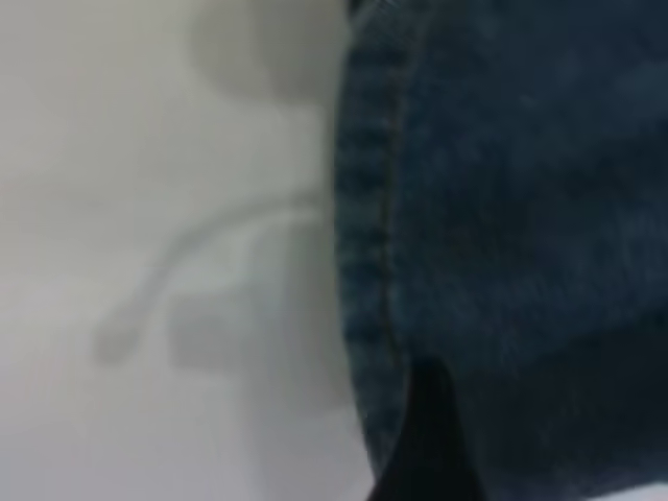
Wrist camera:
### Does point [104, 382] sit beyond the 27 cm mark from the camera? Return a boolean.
false

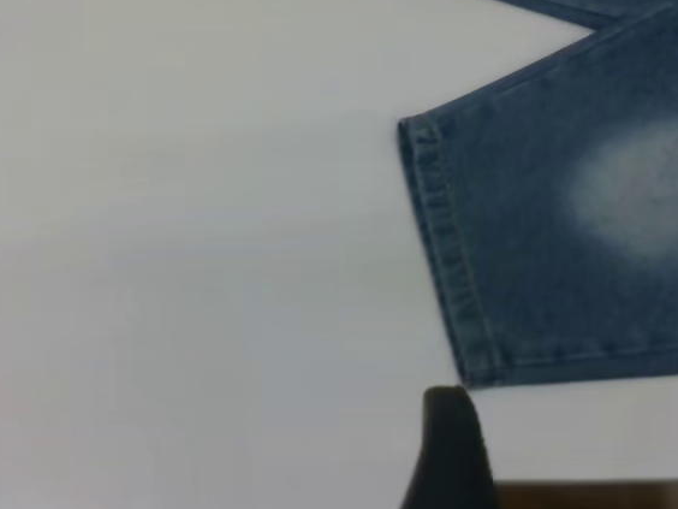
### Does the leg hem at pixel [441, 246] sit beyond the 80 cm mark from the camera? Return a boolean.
false

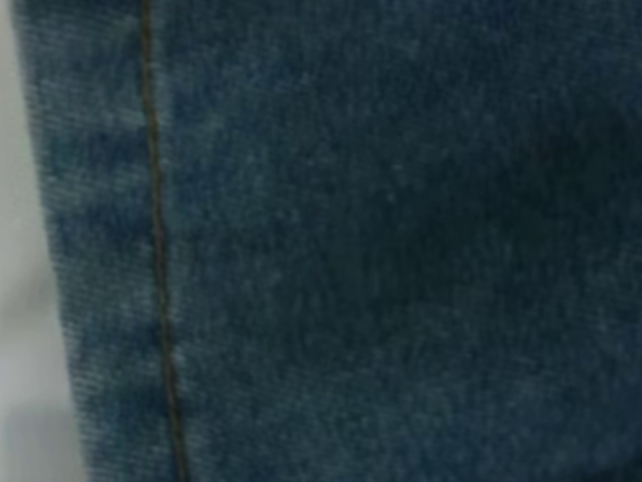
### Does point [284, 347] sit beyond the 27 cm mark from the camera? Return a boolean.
false

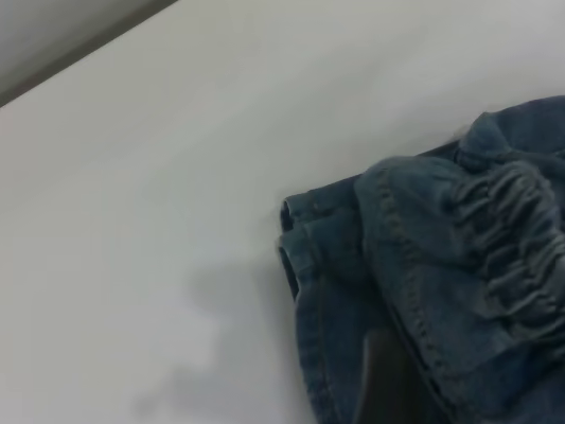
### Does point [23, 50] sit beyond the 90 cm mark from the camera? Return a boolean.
false

